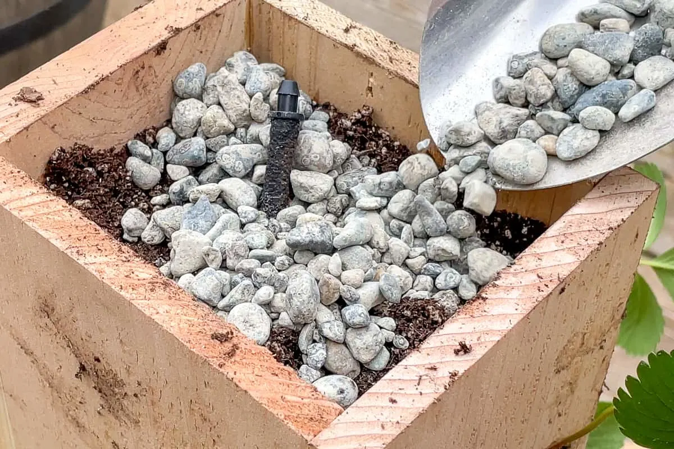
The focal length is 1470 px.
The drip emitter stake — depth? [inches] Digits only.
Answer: 28.9
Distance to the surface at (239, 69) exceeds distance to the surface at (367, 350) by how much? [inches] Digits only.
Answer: 5.5
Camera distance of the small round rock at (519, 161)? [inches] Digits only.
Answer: 27.7
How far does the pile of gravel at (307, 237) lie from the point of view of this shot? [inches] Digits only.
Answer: 27.2
